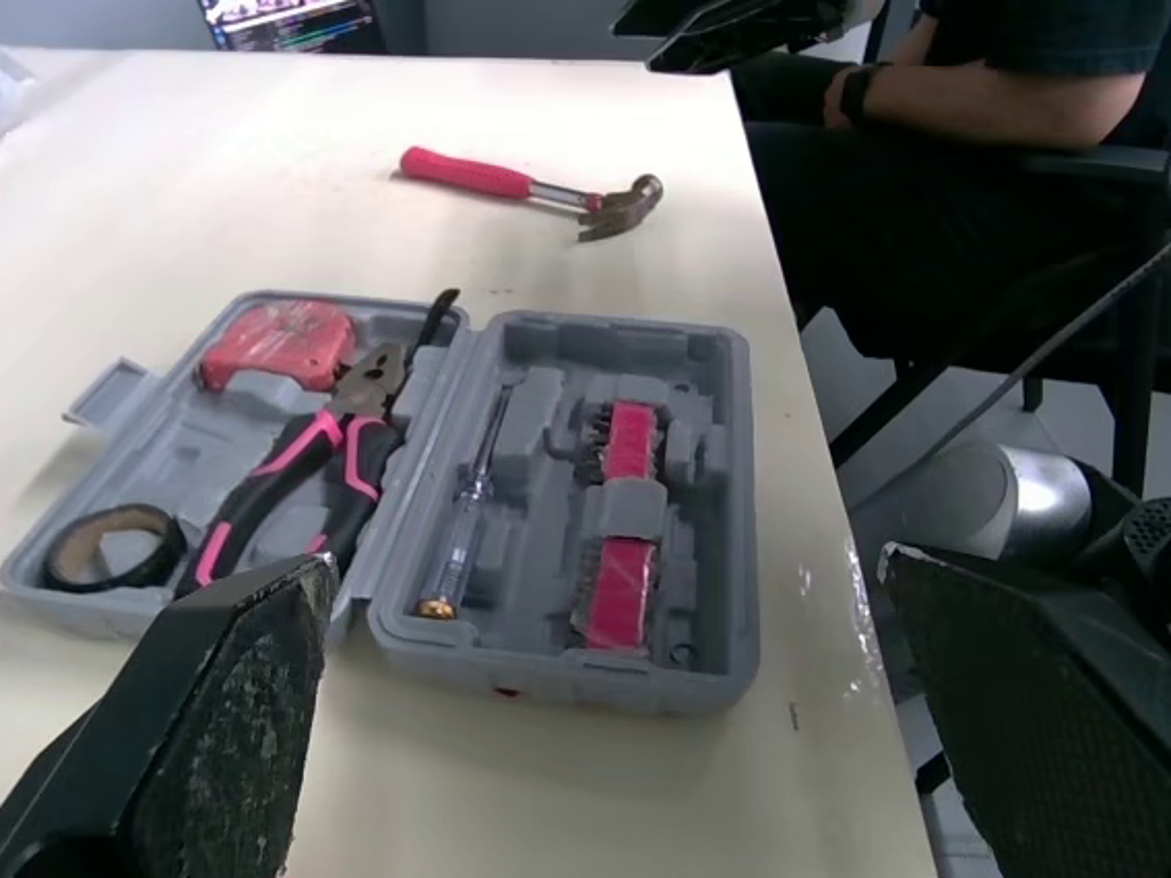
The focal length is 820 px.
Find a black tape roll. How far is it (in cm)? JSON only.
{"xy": [73, 548], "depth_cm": 26.9}
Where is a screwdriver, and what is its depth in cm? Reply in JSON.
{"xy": [449, 573], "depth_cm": 27.0}
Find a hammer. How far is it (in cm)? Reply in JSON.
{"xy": [610, 215], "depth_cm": 47.1}
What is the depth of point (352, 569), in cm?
25.8
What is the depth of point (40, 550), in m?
0.27
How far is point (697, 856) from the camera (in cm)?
21.3
